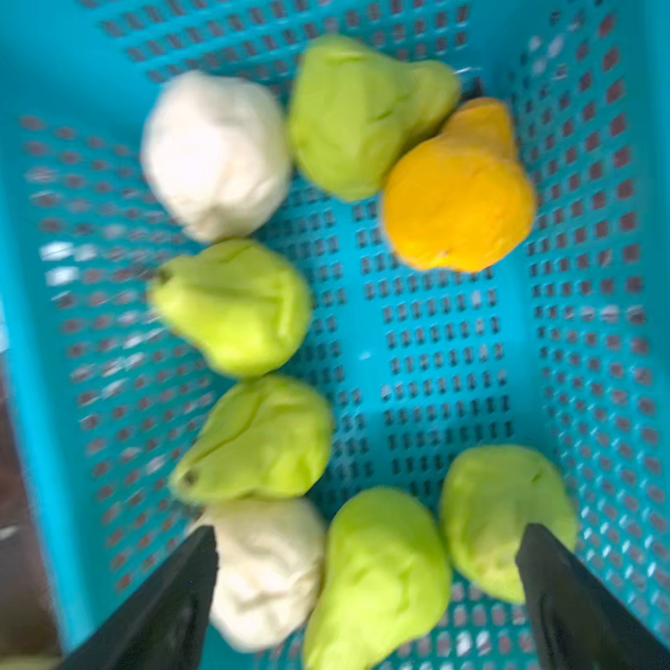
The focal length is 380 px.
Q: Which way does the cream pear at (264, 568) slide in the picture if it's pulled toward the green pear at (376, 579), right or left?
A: Right.
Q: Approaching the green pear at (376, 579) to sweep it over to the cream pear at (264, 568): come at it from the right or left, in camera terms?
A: Right.
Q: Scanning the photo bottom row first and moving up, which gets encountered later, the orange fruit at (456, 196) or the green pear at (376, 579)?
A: The orange fruit.
